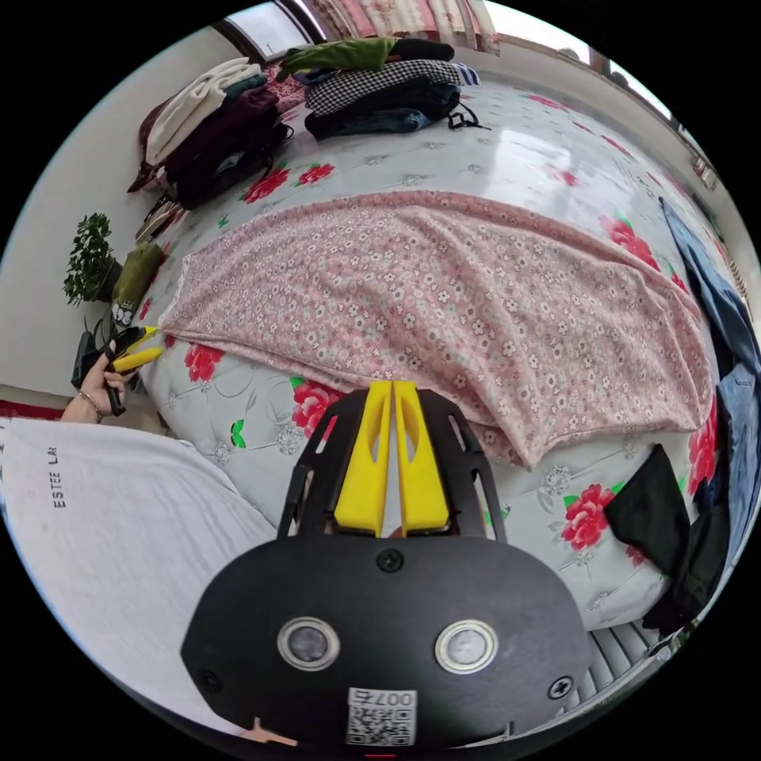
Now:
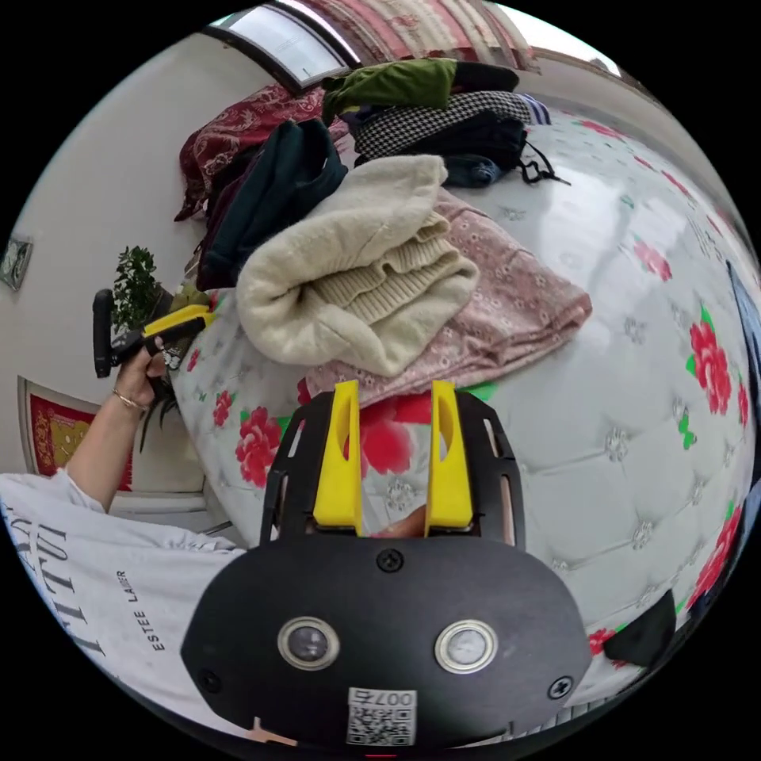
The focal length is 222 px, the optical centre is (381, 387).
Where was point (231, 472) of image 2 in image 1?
[180, 383]
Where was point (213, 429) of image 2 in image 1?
[164, 354]
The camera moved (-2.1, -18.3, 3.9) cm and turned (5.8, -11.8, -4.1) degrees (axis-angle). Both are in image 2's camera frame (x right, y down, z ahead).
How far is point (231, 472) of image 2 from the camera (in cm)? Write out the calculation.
Same point in image 1: (180, 383)
Lens distortion: too large to triangulate
Depth by eye ≈ 40.6 cm
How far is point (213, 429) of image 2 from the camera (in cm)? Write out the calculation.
Same point in image 1: (164, 354)
Lens distortion: too large to triangulate
Depth by eye ≈ 47.9 cm
